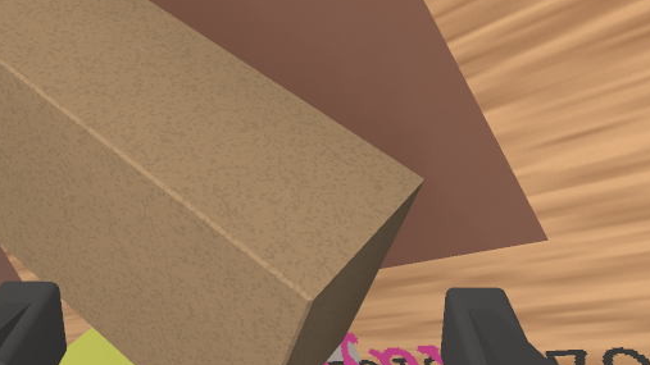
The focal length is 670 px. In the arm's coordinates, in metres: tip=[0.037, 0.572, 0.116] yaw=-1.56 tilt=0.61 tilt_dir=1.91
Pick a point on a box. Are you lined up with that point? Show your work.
Box: pixel (112, 147)
Spot straight below the gripper: (436, 135)
Error right in the picture: about -0.060 m
Error up in the picture: about 0.003 m
Picture right, in the arm's axes = (cos(yaw), sin(yaw)) = (cos(-1.56), sin(-1.56)) = (0.011, -1.000)
Picture up, in the arm's axes = (-sin(yaw), cos(yaw)) = (1.000, 0.011)
Move = error right * picture right + error up * picture up = -0.060 * (0.011, -1.000) + 0.003 * (1.000, 0.011) = (0.002, 0.060) m
Goal = tip + move = (0.037, 0.572) + (0.002, 0.060) = (0.039, 0.632) m
Length of the move = sqrt(0.002^2 + 0.060^2) = 0.060 m
Lined up (within 0.02 m)? 0.060 >= 0.02, so no
